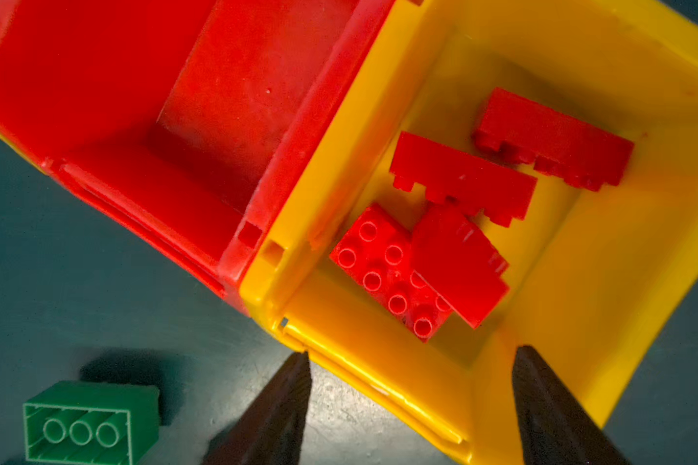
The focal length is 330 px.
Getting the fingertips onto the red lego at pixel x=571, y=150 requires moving 7.6 cm right, 3.7 cm up and 6.8 cm forward.
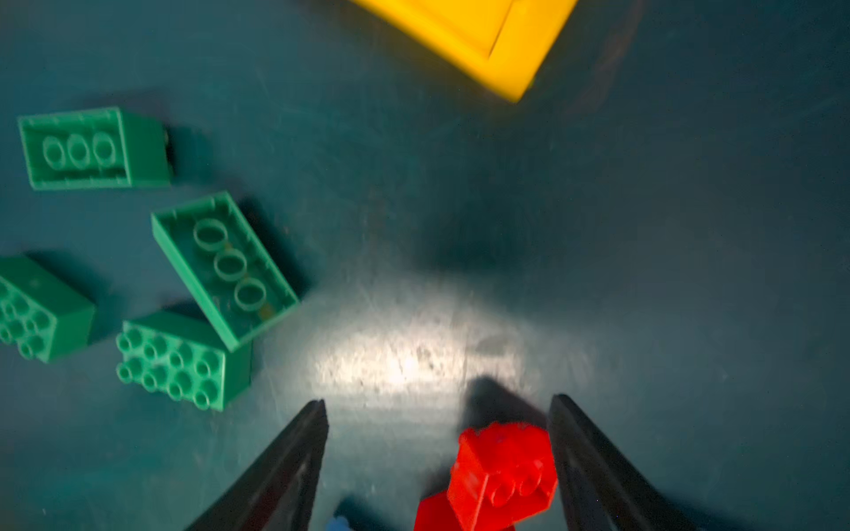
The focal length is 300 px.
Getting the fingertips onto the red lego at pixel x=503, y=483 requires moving 3.5 cm right, 5.3 cm down and 0.9 cm forward.
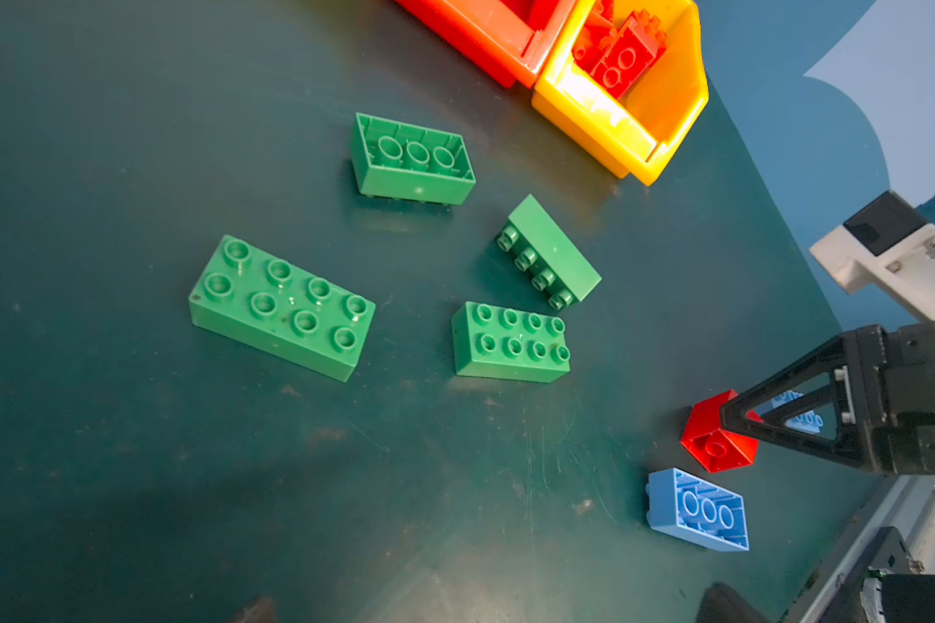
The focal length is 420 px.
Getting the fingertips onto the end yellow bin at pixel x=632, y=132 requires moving 11.9 cm right, 9.8 cm up and 29.4 cm forward.
